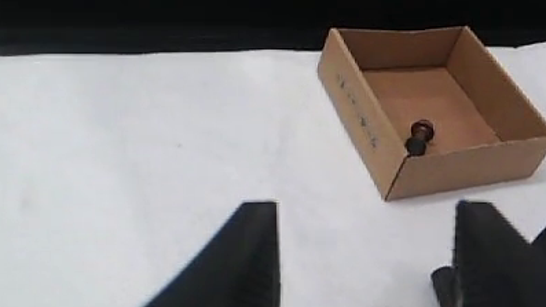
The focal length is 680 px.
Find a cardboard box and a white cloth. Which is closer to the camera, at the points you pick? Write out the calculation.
Cardboard box: pixel (388, 79), depth ≈ 62.7 cm
White cloth: pixel (79, 175), depth ≈ 44.8 cm
Depths: 44.8 < 62.7
Answer: white cloth
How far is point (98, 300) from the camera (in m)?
0.39
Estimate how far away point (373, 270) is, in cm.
46.0
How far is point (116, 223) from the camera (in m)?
0.43
